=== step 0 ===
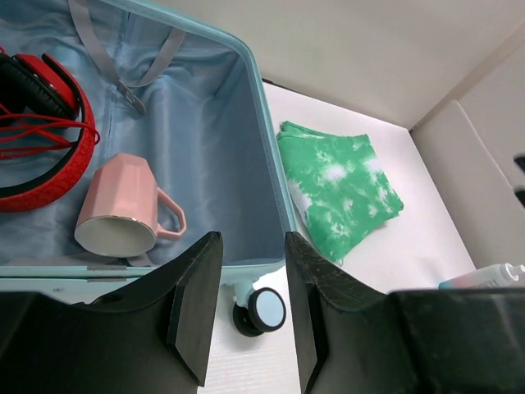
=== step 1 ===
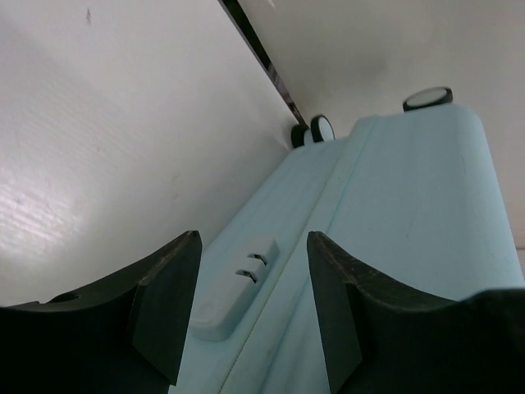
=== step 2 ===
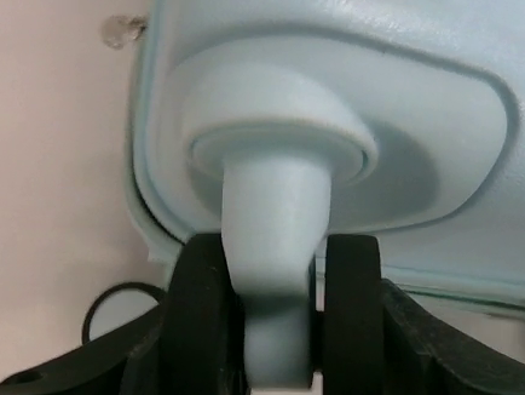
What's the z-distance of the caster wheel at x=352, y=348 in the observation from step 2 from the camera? The caster wheel at x=352, y=348 in the observation from step 2 sits about 91 millimetres away.
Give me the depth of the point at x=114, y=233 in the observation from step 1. The depth is 230 millimetres.
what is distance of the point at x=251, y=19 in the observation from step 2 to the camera It's roughly 95 millimetres from the lens.
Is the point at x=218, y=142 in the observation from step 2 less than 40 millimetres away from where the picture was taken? no
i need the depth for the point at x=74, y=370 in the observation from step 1 Depth: 58 millimetres.
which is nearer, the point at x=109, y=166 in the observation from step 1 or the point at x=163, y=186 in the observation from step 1 It looks like the point at x=109, y=166 in the observation from step 1 is nearer.
